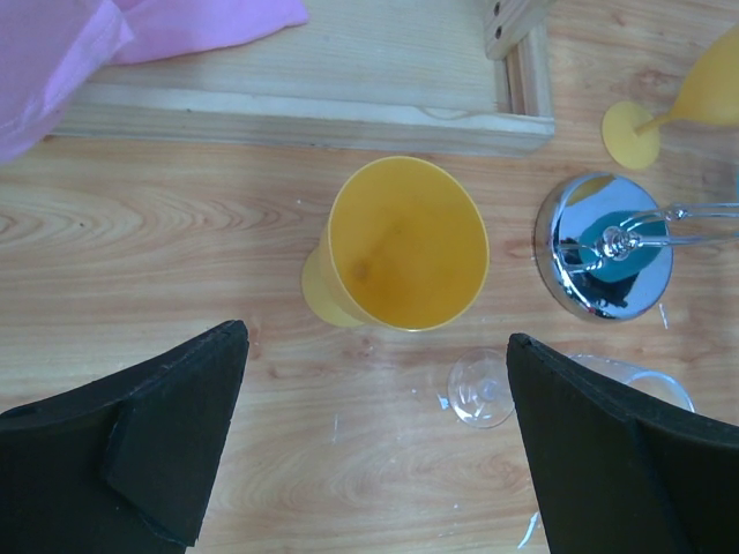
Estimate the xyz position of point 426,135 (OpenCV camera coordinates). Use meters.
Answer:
(0.041, -0.119, 0.369)

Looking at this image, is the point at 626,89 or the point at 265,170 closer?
the point at 265,170

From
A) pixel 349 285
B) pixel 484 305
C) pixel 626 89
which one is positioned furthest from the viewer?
pixel 626 89

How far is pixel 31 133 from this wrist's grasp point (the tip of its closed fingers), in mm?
184

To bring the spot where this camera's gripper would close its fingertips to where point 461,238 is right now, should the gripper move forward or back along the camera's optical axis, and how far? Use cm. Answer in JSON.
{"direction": "forward", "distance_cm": 9.2}

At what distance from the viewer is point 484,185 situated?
0.418 meters

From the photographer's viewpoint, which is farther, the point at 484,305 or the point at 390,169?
the point at 484,305

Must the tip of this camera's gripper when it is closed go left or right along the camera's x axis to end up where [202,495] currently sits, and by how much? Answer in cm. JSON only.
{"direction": "left", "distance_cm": 4.4}

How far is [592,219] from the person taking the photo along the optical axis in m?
0.418

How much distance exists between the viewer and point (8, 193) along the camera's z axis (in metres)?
0.320

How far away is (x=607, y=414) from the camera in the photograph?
0.083 meters

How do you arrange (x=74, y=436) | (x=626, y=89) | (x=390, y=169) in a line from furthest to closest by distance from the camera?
1. (x=626, y=89)
2. (x=390, y=169)
3. (x=74, y=436)

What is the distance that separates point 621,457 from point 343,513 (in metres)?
0.321

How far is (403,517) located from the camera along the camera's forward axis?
36.3 centimetres

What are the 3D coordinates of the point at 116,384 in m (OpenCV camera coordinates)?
(-0.053, 0.021, 0.090)

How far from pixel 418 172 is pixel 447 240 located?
0.145ft

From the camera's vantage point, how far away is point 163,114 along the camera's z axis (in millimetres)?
311

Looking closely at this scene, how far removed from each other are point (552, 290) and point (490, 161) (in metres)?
0.134

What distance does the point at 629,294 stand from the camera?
419 millimetres

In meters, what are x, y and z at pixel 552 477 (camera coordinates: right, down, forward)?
(0.043, 0.048, 0.108)

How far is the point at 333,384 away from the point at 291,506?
3.79 inches

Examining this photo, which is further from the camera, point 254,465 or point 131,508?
point 254,465

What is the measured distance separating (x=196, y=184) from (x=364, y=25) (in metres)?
0.205

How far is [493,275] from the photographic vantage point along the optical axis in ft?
1.343

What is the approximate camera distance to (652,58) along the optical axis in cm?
48.9

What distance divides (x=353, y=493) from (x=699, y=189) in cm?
47.4

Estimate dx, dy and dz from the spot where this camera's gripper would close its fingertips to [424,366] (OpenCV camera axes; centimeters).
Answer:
(4.1, 5.4, 23.4)
